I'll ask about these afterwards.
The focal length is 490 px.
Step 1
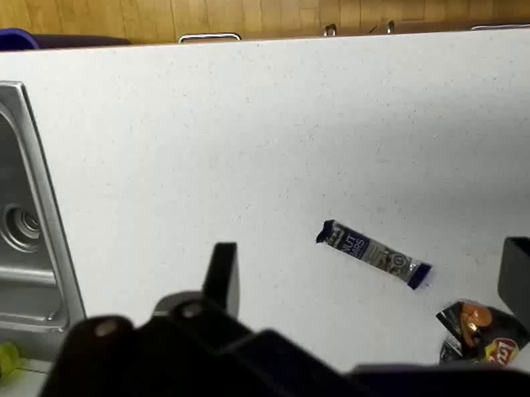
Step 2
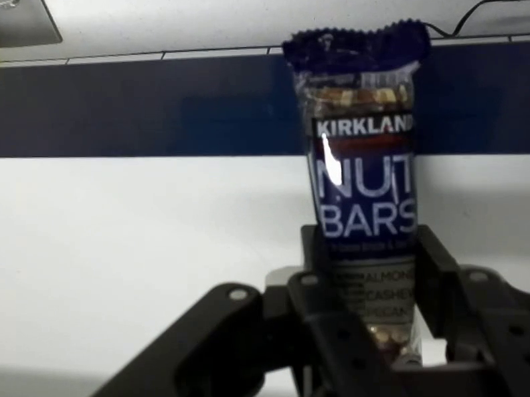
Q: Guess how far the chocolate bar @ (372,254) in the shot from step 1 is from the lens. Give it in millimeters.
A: Approx. 715 millimeters
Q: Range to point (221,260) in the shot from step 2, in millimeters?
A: Approx. 246 millimeters
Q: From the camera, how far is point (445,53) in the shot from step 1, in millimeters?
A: Approx. 591 millimeters
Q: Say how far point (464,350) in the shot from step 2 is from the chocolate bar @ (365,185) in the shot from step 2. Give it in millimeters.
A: Approx. 51 millimeters
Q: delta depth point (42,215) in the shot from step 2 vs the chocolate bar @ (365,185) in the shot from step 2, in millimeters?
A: Approx. 109 millimeters
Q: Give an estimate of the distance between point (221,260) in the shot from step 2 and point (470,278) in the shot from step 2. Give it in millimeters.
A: Approx. 141 millimeters
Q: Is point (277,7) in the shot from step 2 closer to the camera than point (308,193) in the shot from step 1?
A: No
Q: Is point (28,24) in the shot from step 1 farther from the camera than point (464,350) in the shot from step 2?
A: Yes
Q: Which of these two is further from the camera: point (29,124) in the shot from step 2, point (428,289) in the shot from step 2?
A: Point (29,124) in the shot from step 2
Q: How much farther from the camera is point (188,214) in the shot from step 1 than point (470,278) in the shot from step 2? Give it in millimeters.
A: 650 millimeters
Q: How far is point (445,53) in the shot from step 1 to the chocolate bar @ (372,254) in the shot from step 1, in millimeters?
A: Approx. 291 millimeters
